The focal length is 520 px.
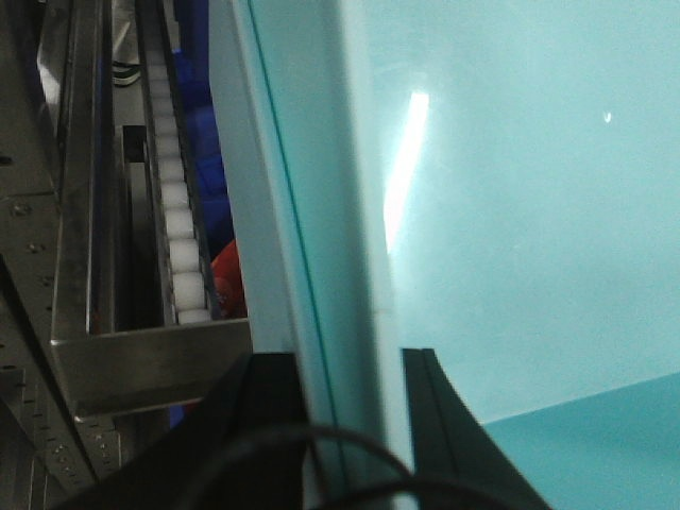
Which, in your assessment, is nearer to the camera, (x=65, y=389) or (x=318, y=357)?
(x=318, y=357)

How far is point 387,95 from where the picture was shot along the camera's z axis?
18.3cm

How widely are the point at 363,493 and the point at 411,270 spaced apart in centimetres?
12.0

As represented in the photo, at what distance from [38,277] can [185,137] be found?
19.8 centimetres

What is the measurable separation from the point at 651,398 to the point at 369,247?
208mm

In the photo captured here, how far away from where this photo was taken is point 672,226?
0.233m

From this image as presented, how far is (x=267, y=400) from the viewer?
8.8 centimetres

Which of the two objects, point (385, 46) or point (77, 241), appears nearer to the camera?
point (385, 46)

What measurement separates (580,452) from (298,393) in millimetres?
162

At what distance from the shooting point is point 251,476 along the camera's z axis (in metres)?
0.071

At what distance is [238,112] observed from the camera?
140 millimetres

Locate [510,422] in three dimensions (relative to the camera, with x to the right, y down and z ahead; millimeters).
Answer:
(74, 77, 214)

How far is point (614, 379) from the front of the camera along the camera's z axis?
22.7 cm

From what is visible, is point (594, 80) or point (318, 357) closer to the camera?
point (318, 357)

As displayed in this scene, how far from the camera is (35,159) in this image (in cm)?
36.2

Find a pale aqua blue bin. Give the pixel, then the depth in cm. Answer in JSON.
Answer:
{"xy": [510, 213], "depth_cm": 20.9}

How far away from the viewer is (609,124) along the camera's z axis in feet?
0.738

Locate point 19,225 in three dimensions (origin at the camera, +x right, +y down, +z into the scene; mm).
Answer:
(-227, -4, 391)
